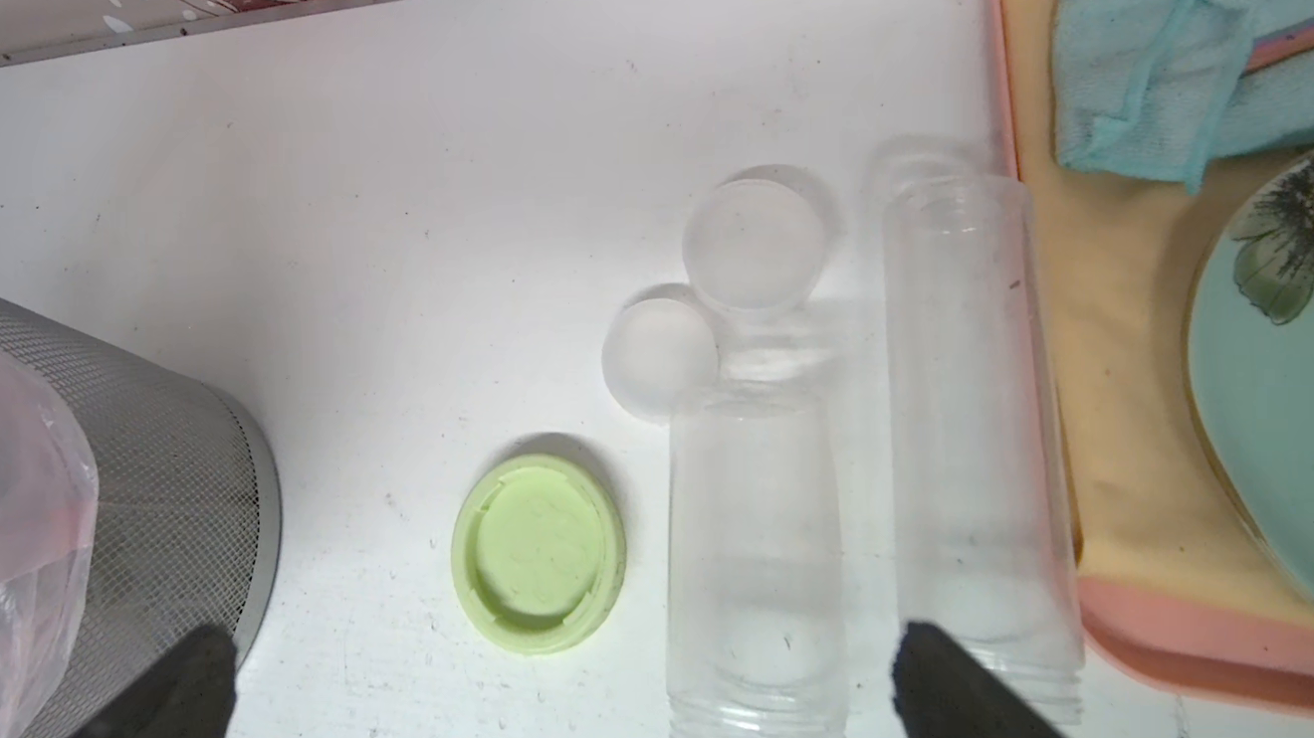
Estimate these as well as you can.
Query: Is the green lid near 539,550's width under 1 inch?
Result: no
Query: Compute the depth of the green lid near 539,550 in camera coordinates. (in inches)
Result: 12.2 inches
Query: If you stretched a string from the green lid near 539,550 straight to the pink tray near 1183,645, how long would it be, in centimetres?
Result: 24.3 centimetres
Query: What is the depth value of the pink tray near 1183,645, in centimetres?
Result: 23.9 centimetres
